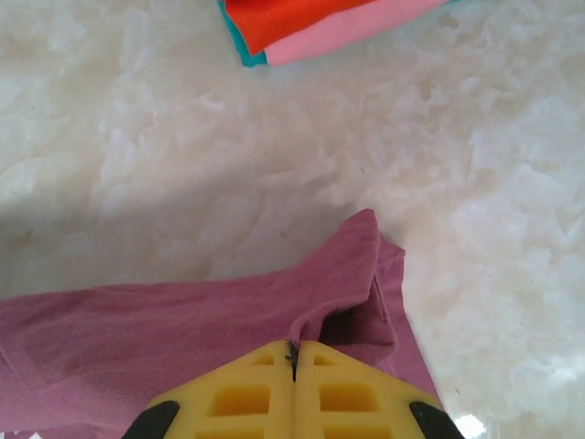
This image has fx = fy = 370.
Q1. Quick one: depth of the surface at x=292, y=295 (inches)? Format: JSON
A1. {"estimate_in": 7.5}

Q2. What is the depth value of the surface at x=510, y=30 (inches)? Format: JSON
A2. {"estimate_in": 9.0}

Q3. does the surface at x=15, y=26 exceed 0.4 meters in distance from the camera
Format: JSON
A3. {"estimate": false}

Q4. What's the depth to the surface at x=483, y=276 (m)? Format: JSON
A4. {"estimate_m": 0.209}

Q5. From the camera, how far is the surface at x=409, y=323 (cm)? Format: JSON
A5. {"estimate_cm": 20.9}

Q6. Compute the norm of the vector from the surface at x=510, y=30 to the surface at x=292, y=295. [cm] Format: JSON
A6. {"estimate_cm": 21.3}

